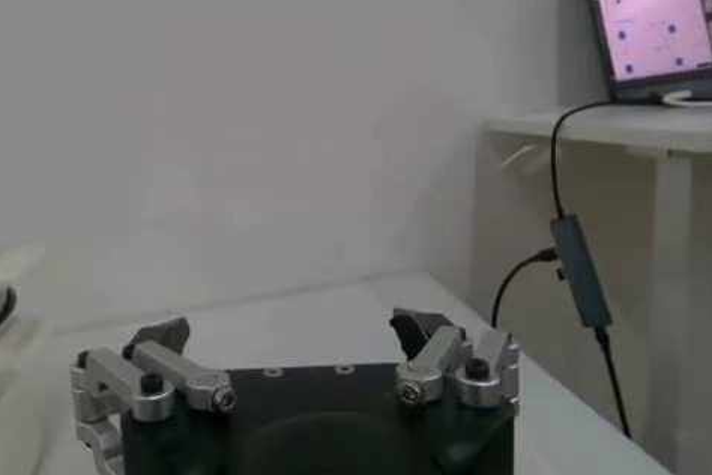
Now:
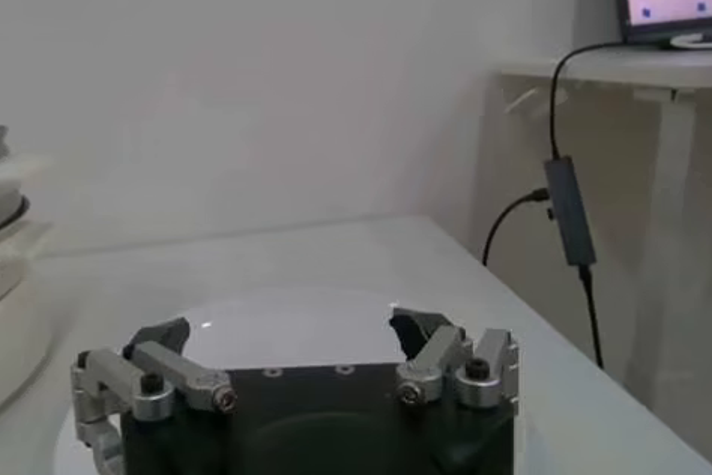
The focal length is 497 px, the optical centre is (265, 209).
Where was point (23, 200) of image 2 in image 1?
[9, 294]
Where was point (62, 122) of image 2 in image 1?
[47, 196]
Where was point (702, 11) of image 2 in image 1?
[680, 65]
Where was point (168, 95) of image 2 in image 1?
[158, 164]
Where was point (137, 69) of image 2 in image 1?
[125, 140]
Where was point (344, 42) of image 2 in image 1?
[335, 105]
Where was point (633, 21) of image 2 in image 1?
[617, 77]
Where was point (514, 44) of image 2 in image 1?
[502, 100]
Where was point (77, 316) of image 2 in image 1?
[69, 412]
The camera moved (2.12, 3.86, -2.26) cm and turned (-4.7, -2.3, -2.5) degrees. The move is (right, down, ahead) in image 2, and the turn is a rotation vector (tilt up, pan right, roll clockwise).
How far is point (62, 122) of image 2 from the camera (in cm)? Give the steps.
Same point in image 1: (47, 196)
Lens distortion: small
With the camera's turn undone = (47, 196) rotated by (4.7, 2.3, 2.5) degrees = (71, 147)
Parallax in y = 147 − 122 = 25 px
Pixels from centre = 147 − 209 = -62 px
Depth = (focal length × move down − pixels from centre × move ahead) / parallax = (497 × 3.86 − (-62) × (-2.26)) / 25 = (1918.42 − 140.12) / 25 = 1778.3 / 25 = 71.1 cm
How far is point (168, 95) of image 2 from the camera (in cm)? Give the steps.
Same point in image 1: (158, 164)
Lens distortion: small
With the camera's turn undone = (158, 164) rotated by (4.7, 2.3, 2.5) degrees = (181, 119)
Parallax in y = 119 − 95 = 24 px
Pixels from centre = 119 − 209 = -90 px
Depth = (focal length × move down − pixels from centre × move ahead) / parallax = (497 × 3.86 − (-90) × (-2.26)) / 24 = (1918.42 − 203.4) / 24 = 1715.02 / 24 = 71.5 cm
